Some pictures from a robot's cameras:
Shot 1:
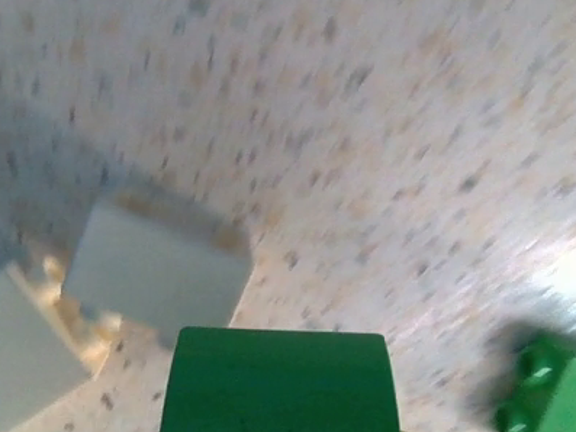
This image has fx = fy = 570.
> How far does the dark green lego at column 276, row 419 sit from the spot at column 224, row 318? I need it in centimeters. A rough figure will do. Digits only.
3
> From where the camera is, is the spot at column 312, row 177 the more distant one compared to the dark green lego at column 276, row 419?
yes
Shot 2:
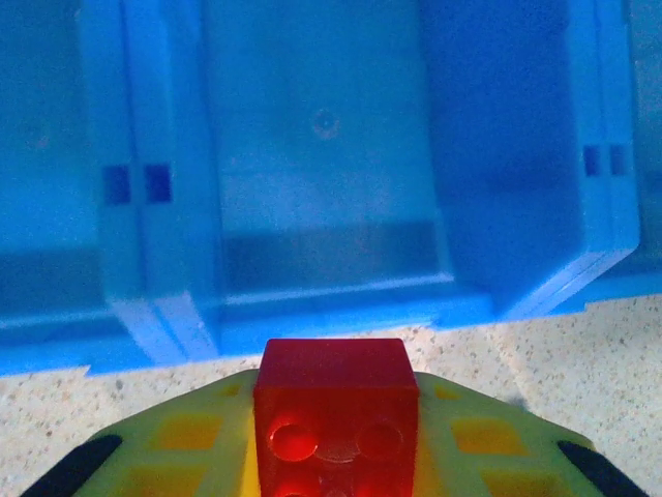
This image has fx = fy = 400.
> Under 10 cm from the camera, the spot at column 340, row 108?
no
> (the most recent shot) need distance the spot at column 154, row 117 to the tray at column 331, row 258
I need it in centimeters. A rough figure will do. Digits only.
14
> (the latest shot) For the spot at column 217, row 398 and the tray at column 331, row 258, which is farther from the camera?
tray at column 331, row 258
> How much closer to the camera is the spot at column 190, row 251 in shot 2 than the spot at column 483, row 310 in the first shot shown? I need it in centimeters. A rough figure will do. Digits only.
2
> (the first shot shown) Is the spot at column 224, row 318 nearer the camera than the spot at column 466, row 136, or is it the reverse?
spot at column 224, row 318
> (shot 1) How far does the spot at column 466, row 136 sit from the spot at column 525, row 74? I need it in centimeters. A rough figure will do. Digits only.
2
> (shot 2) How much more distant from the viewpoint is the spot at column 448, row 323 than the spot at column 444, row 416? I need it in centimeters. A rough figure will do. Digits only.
12
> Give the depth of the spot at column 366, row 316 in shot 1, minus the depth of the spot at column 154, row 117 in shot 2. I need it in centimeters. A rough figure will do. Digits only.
3
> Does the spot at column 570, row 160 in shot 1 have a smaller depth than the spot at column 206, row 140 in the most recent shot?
yes
